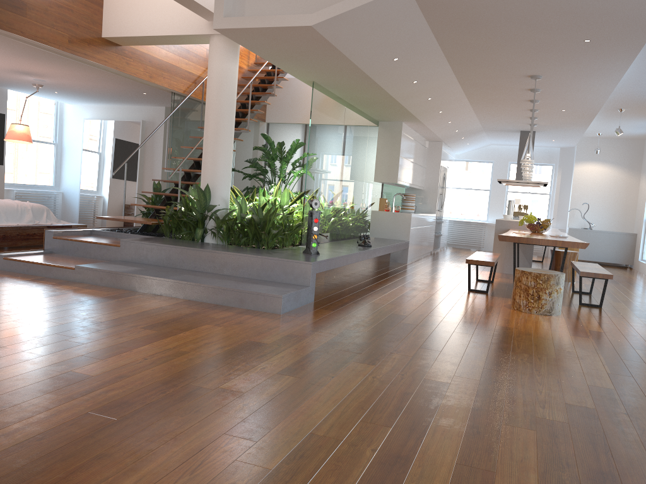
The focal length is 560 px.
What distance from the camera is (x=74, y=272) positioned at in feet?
16.9

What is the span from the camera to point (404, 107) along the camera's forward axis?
7633 mm

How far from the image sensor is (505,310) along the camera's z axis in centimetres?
543

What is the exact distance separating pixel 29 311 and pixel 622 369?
3.98m

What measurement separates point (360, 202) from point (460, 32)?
387cm

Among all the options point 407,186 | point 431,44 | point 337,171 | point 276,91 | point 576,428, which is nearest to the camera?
point 576,428

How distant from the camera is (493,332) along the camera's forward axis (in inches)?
173

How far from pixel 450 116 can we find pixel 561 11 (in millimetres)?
4624

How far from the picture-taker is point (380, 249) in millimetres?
7247

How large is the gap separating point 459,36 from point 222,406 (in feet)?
13.5

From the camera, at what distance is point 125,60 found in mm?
6790

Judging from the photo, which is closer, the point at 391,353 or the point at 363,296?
the point at 391,353

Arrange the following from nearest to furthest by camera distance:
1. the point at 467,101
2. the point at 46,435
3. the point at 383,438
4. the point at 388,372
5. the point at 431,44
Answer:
the point at 46,435 → the point at 383,438 → the point at 388,372 → the point at 431,44 → the point at 467,101

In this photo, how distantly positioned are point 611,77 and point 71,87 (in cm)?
751

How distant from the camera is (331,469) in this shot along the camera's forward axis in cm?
195

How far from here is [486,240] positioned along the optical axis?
44.4ft

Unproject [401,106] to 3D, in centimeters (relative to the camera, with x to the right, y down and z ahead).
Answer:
(107, -184, 760)

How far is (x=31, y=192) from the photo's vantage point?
401 inches

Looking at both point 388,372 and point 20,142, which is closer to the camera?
point 388,372

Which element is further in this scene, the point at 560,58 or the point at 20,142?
the point at 20,142

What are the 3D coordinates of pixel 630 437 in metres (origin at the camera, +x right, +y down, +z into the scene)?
(1.36, 0.86, 2.47)

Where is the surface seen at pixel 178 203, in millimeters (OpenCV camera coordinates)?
(-1617, -433, 6249)

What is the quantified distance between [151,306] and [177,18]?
337cm
